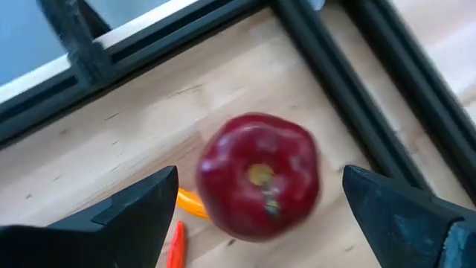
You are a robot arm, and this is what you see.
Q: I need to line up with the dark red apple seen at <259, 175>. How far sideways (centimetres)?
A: left: 0.3
